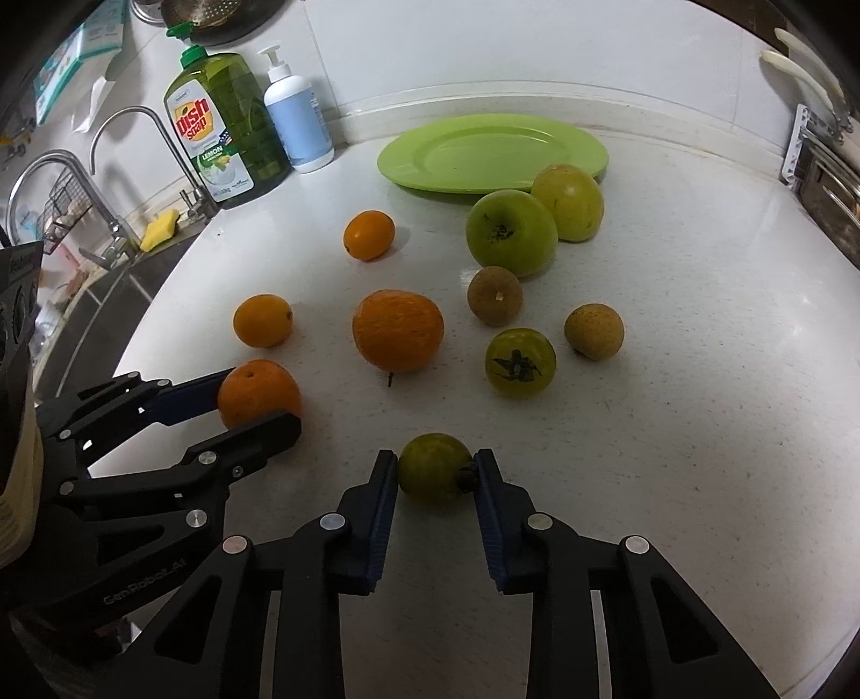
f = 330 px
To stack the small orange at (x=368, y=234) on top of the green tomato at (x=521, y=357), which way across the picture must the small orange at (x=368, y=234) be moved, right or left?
right

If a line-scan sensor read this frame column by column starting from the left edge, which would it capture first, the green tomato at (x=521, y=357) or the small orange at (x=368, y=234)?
the small orange

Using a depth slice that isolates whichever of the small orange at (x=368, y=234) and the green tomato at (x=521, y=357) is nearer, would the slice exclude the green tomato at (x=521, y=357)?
no

